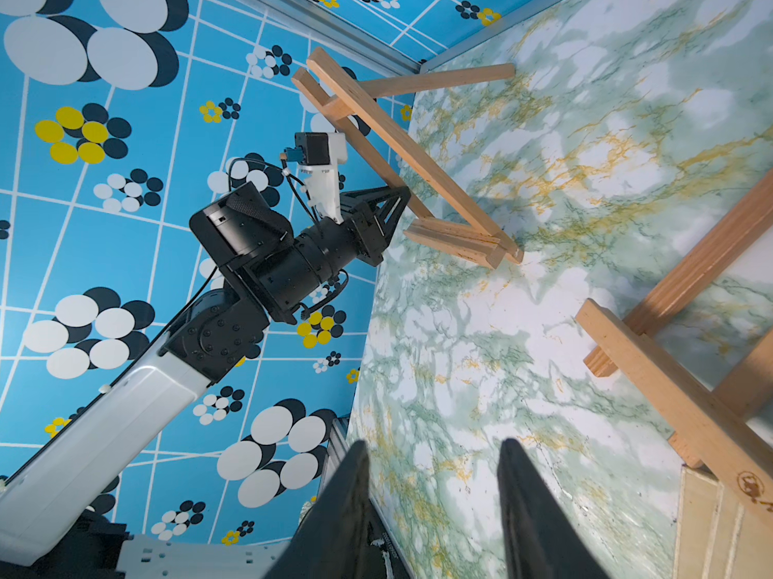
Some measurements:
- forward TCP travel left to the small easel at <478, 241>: 291 mm
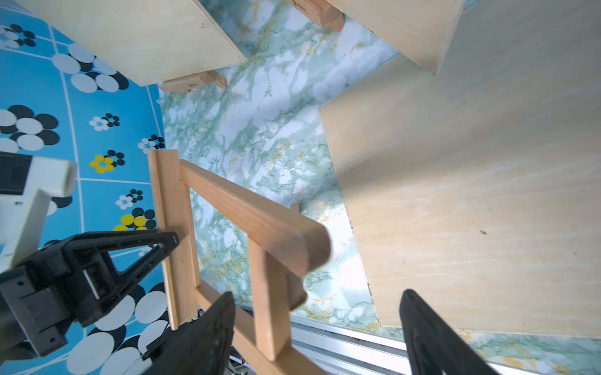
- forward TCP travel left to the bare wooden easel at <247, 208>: 35 mm
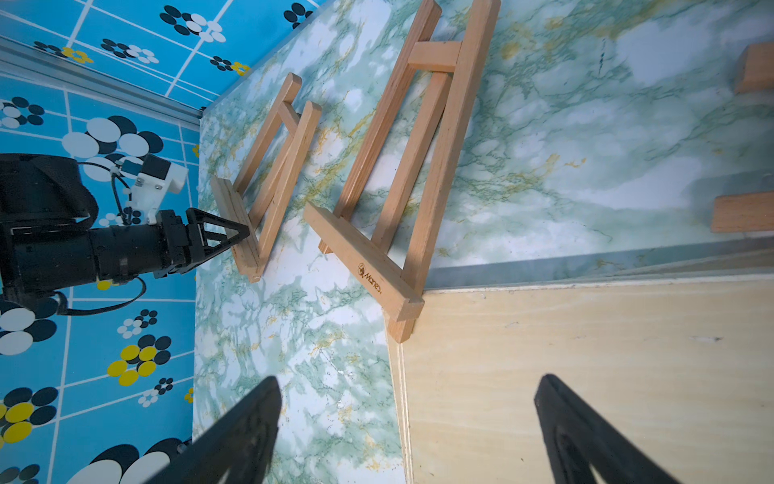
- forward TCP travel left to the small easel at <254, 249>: 306 mm
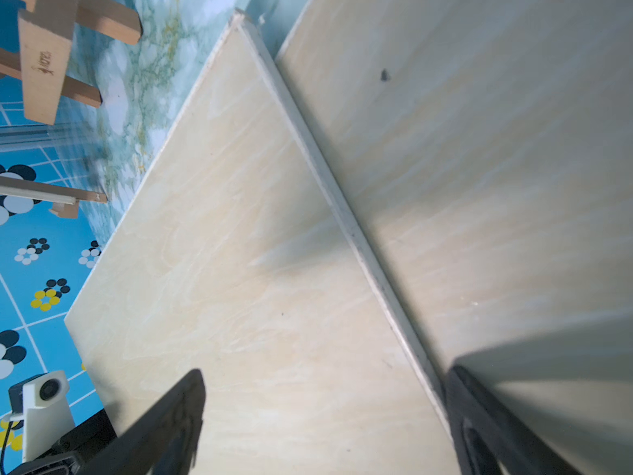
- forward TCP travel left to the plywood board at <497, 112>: 9 mm
